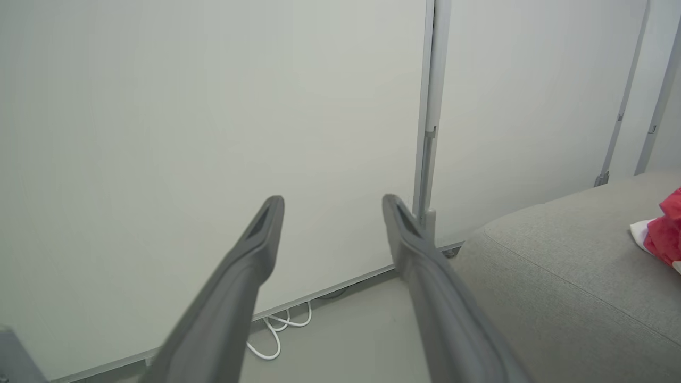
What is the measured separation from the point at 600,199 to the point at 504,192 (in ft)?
1.35

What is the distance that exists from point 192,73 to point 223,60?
0.06 metres

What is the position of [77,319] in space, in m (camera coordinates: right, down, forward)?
(-0.534, 0.277, 0.495)

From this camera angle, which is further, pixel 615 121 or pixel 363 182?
pixel 615 121

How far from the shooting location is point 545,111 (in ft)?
3.07

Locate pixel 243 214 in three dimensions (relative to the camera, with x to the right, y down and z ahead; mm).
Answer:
(-218, 69, 583)

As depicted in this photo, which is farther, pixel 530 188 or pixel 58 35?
pixel 530 188

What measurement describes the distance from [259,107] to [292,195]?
8.25 inches

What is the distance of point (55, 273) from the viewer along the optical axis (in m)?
0.46

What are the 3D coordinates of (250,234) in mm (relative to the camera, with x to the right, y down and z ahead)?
(-30, 17, 86)

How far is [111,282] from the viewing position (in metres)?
0.51

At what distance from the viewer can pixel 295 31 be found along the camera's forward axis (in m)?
0.52

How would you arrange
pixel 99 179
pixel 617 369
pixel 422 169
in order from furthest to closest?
pixel 422 169 → pixel 99 179 → pixel 617 369

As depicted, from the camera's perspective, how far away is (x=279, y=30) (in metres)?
0.51

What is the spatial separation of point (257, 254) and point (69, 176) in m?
0.57

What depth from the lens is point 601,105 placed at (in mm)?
1087

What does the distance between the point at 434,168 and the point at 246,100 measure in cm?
56.7

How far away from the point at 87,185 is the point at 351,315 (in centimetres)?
69.0

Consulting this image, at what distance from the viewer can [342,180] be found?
2.193 ft

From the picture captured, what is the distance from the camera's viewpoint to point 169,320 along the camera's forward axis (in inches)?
22.70

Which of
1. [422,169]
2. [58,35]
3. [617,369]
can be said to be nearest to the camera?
[617,369]

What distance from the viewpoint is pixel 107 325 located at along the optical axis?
524 millimetres

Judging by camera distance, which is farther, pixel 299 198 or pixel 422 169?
pixel 422 169
